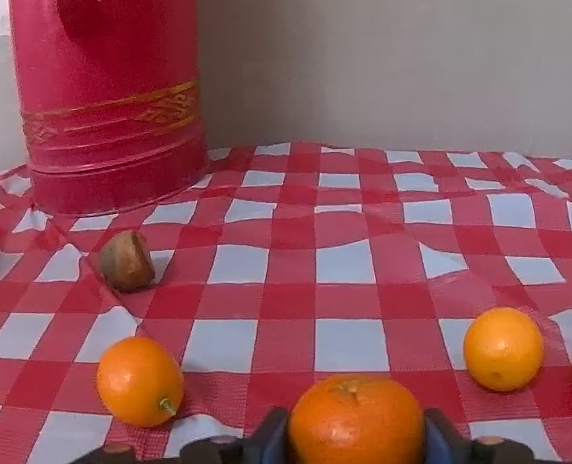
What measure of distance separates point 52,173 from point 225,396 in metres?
0.231

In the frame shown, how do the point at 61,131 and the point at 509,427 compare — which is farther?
the point at 61,131

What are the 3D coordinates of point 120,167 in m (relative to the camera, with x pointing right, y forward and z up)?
(-0.115, 0.326, 0.047)

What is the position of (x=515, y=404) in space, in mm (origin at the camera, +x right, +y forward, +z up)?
(87, 163, -64)

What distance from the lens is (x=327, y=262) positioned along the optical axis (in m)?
0.263

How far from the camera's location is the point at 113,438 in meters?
0.163

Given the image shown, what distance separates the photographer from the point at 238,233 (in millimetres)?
296

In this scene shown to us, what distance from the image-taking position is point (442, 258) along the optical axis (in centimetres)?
25.0

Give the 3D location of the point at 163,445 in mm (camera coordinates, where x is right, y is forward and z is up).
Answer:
(-46, 159, -74)

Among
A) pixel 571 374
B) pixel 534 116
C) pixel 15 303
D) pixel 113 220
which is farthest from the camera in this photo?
pixel 534 116

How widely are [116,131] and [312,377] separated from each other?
0.220 meters

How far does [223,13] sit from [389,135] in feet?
0.636

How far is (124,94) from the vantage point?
31.0 cm

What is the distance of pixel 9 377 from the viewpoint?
0.193 m

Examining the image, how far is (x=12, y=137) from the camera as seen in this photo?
0.471m

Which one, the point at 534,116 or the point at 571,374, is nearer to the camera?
the point at 571,374

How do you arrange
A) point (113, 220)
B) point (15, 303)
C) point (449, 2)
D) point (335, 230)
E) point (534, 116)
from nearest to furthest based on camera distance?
1. point (15, 303)
2. point (335, 230)
3. point (113, 220)
4. point (449, 2)
5. point (534, 116)

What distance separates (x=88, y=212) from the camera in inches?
13.13

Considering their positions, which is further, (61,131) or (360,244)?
(61,131)

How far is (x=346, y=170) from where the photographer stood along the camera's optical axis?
1.243ft

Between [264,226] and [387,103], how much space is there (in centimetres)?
21.0

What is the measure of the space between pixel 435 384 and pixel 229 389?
82 millimetres

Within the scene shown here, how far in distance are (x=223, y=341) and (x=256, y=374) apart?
0.089 ft
